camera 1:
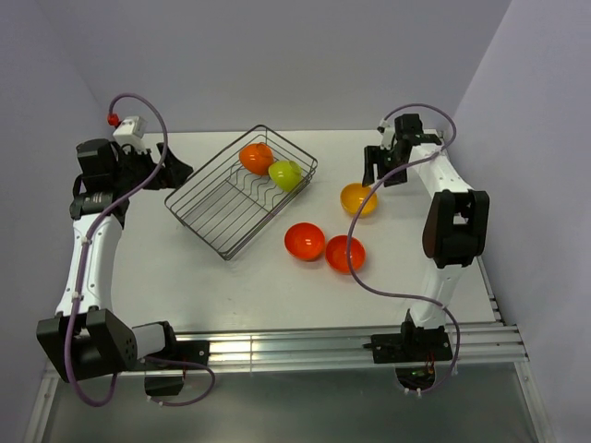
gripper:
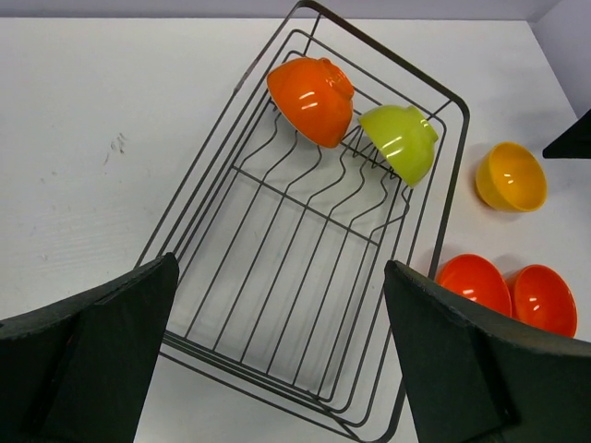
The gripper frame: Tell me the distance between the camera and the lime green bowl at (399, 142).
395mm

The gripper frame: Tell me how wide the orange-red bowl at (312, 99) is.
102mm

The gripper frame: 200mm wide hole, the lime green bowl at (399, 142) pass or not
yes

